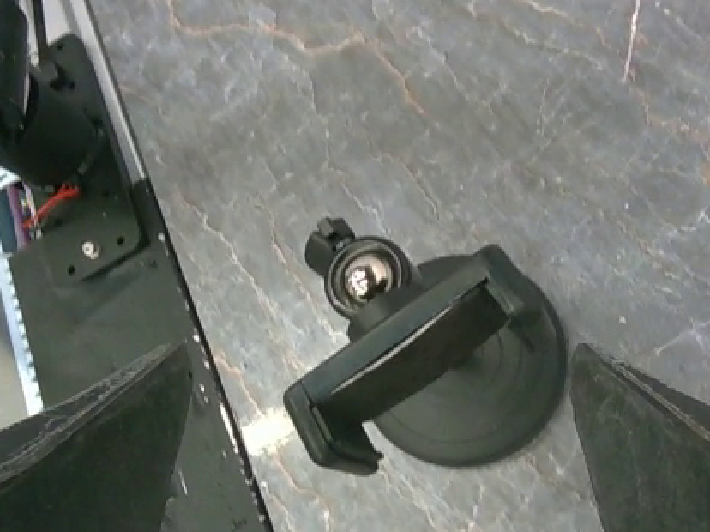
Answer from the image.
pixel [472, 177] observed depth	38.8 centimetres
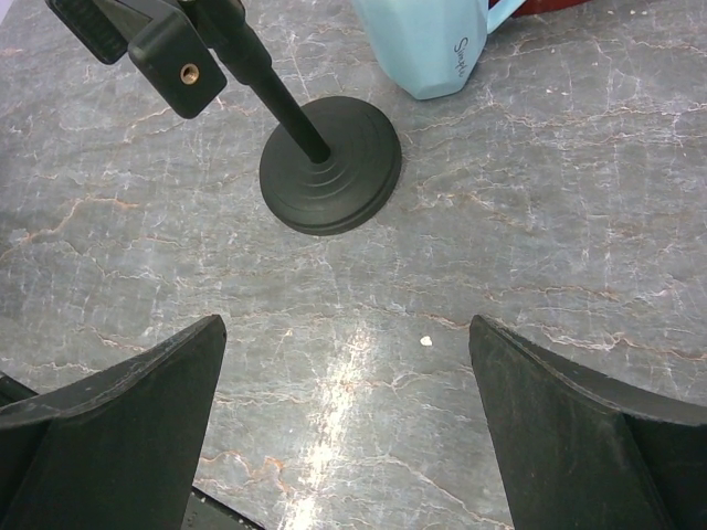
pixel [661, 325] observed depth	24.2 centimetres
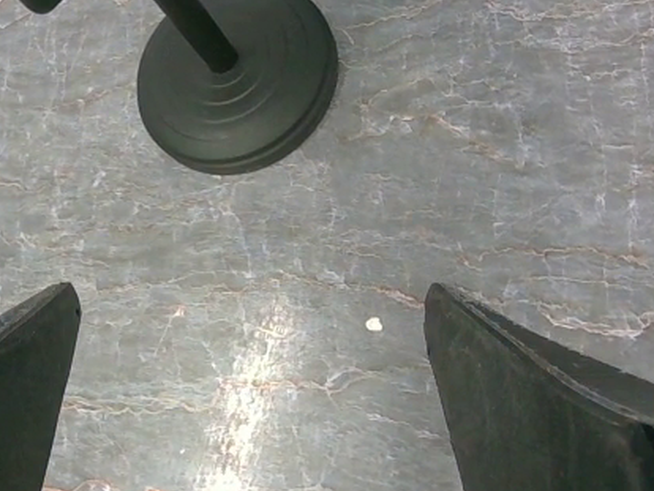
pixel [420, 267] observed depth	29.0 centimetres
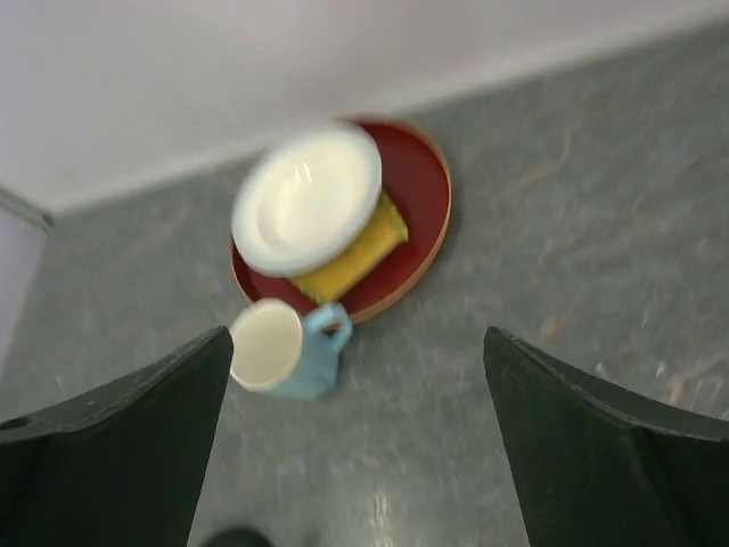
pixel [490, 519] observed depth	38.7 centimetres
